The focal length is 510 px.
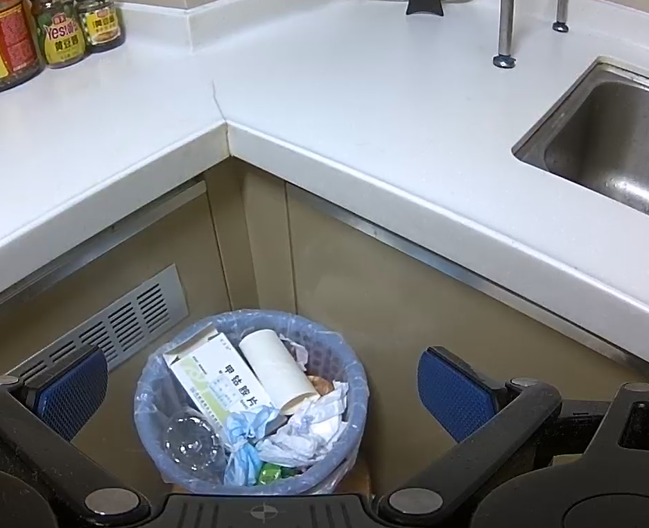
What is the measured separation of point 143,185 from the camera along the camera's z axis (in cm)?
43.1

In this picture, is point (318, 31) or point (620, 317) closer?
point (620, 317)

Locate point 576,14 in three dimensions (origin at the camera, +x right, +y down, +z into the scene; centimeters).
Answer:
(40.8, -37.6, 67.9)

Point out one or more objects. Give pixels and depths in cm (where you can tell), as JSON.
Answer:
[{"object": "white-and-green carton", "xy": [216, 383], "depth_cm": 52.9}, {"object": "blue trash bin", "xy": [351, 449], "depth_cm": 48.7}, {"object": "paper roll", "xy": [275, 365], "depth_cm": 55.9}, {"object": "clear plastic bottle", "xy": [192, 438]}]

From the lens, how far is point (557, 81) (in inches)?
21.03

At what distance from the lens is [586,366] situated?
334 millimetres

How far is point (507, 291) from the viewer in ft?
1.17

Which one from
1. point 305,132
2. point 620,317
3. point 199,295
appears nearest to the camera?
point 620,317

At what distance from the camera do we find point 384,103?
0.49 meters

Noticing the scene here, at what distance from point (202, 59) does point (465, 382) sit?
1.986 ft

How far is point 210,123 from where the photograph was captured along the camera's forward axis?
1.541ft

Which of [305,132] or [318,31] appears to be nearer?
[305,132]

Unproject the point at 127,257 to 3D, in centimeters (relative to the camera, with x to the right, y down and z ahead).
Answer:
(-18.9, -0.5, 47.7)

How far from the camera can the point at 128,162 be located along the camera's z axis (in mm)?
427

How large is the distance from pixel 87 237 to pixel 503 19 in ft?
1.65

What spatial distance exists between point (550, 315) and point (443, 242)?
9.2 cm

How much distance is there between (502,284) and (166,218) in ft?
1.05

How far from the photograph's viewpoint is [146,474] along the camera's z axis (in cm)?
62.7
